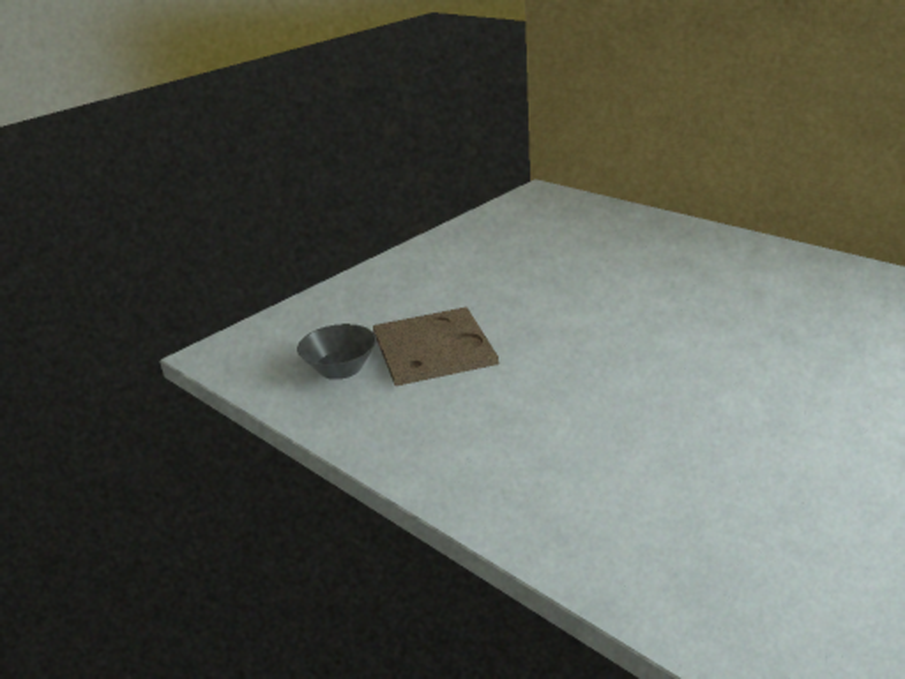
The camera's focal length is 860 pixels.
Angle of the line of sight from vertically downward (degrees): 60
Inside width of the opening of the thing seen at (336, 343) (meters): 0.097
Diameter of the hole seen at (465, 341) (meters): 0.046
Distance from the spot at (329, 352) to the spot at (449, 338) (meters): 0.160
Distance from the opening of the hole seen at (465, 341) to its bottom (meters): 0.006
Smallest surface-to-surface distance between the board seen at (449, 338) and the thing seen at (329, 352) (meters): 0.018
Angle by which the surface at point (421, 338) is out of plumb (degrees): 90
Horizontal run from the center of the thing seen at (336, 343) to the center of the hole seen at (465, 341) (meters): 0.165
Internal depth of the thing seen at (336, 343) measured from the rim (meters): 0.030
